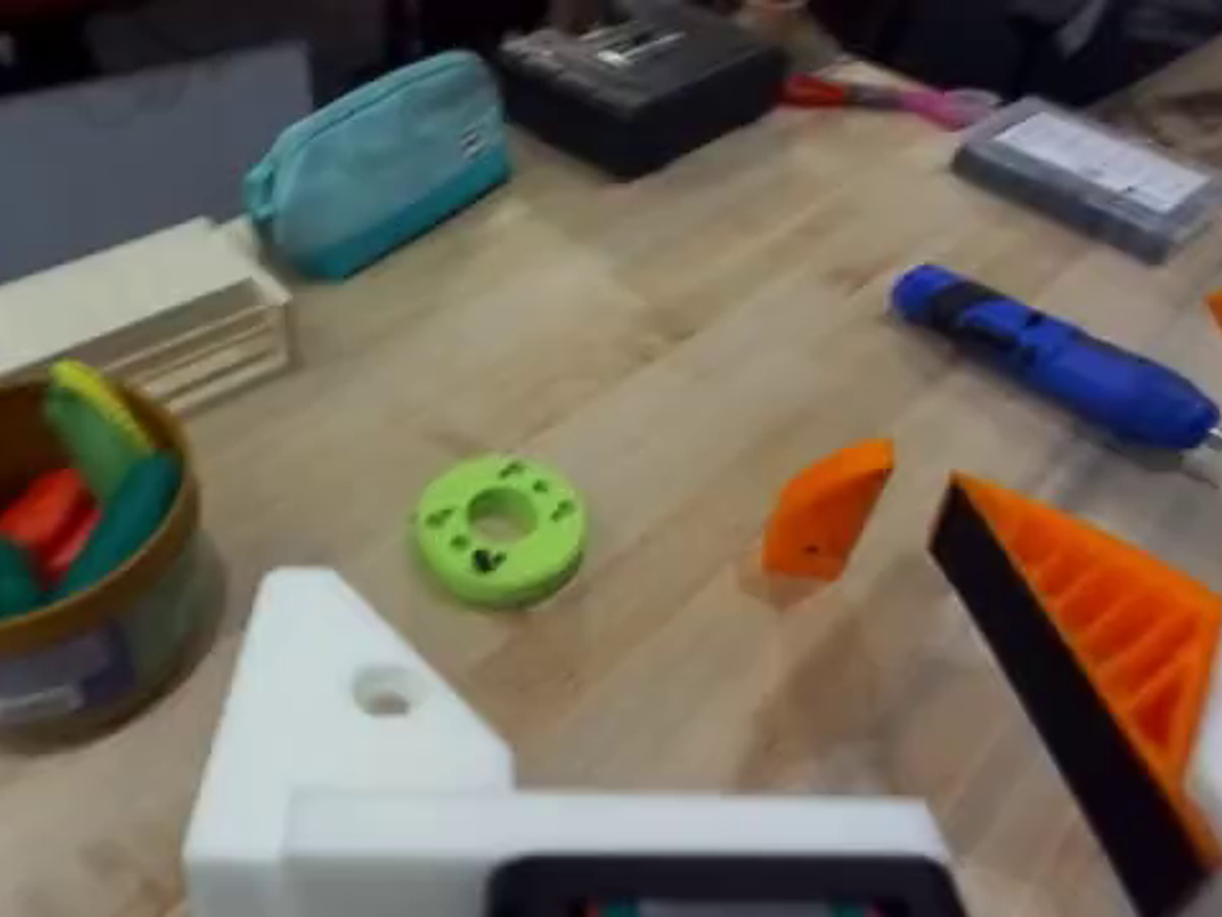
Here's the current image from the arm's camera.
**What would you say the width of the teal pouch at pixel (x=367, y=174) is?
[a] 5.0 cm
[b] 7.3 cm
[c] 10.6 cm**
c

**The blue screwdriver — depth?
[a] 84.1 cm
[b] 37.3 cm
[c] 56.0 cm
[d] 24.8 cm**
c

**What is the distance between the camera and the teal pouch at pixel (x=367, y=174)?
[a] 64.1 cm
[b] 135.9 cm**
a

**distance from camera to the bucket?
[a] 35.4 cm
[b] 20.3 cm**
a

